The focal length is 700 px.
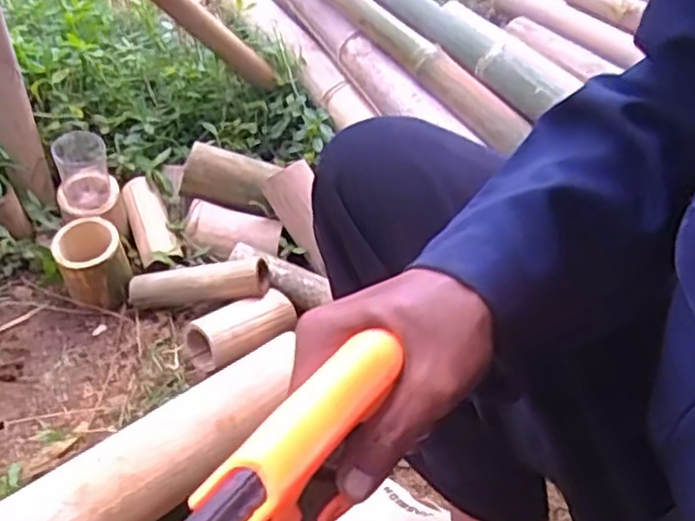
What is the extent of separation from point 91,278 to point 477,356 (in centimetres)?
63.7

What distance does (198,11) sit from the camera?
99.4 centimetres

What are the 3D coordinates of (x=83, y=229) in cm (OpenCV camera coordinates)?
(-32.7, -3.9, 85.1)

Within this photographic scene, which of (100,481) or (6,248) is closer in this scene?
(100,481)

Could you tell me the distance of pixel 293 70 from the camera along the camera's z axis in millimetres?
1080

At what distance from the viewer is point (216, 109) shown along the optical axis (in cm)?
106.1

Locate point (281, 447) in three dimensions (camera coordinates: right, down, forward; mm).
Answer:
(-27, 77, 288)

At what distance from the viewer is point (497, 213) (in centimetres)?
34.7

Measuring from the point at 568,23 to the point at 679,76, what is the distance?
1.04 metres

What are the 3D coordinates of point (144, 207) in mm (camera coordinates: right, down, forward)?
(-281, -73, 956)

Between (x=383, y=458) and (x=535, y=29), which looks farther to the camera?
(x=535, y=29)

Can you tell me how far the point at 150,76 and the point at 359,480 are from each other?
0.95 meters

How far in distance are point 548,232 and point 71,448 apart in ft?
1.89

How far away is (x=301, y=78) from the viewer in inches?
42.21

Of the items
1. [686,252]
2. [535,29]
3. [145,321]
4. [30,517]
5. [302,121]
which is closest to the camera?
[686,252]

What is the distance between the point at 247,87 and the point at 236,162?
0.17 m

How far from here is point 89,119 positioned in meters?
1.00

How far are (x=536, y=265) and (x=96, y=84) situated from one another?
0.92 m

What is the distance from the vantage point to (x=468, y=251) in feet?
1.10

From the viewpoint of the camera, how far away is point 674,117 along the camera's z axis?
35.1 cm

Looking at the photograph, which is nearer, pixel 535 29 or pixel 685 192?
pixel 685 192

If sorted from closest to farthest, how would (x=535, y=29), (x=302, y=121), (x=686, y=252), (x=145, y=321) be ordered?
(x=686, y=252), (x=145, y=321), (x=302, y=121), (x=535, y=29)

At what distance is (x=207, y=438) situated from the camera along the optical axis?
66.3cm
